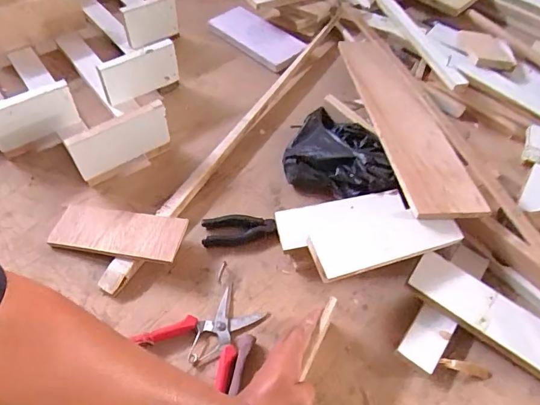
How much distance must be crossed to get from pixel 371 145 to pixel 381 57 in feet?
0.891

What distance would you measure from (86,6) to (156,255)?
2.134 feet

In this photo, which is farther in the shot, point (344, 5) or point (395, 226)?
point (344, 5)

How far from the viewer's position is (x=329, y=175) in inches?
25.34

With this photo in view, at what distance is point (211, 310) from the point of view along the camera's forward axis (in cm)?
56.0

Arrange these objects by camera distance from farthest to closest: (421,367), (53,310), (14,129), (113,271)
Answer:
(14,129), (113,271), (421,367), (53,310)

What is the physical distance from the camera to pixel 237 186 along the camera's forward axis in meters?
0.684

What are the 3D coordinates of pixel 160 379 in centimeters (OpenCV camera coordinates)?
(-9.3, 15.0, 35.3)

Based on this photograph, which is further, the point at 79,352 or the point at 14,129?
the point at 14,129

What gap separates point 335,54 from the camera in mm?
866

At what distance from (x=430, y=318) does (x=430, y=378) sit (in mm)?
73

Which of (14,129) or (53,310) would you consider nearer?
(53,310)

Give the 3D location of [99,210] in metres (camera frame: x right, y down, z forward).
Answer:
(-0.255, 0.012, 0.623)

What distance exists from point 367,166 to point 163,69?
0.407 metres

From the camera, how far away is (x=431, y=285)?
1.813 feet

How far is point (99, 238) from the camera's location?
58.6 centimetres

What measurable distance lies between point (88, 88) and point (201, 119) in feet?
0.744

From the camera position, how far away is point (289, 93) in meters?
0.815

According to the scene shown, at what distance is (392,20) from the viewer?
36.85 inches

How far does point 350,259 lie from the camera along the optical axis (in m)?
0.568

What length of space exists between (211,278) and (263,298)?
0.260 ft

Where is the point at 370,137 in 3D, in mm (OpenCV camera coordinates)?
(162, -104, 671)

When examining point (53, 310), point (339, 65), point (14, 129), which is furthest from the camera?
point (339, 65)
